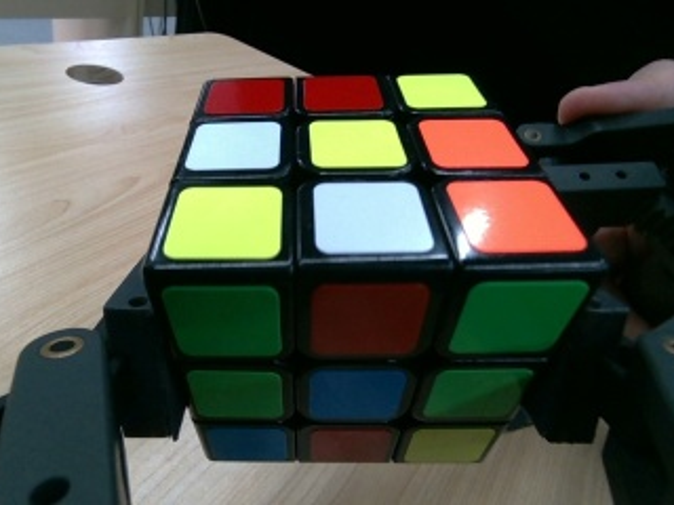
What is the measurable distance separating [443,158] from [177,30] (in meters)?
1.518

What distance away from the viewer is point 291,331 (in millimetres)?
69

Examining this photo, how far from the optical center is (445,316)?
0.069 m

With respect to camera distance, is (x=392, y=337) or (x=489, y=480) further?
(x=489, y=480)

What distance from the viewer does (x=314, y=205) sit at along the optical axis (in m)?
0.069

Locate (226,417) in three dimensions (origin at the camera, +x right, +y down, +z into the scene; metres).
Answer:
(-0.021, 0.032, 0.085)

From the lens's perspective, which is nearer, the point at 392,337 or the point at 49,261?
the point at 392,337

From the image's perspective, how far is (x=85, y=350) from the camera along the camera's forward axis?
0.066 meters

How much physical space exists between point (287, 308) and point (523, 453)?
19.4 centimetres

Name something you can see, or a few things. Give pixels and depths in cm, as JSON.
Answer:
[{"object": "cube", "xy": [363, 274], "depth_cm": 6.2}]

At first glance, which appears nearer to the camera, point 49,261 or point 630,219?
point 630,219

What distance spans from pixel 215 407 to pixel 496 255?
55 mm

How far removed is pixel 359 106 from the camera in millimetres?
89

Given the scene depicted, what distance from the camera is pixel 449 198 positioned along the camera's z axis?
2.80 inches

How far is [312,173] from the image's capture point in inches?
2.93

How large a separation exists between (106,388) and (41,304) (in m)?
0.171

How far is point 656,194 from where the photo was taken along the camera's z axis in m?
0.146

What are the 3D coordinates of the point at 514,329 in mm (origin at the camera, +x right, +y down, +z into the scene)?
(26, 12, 71)
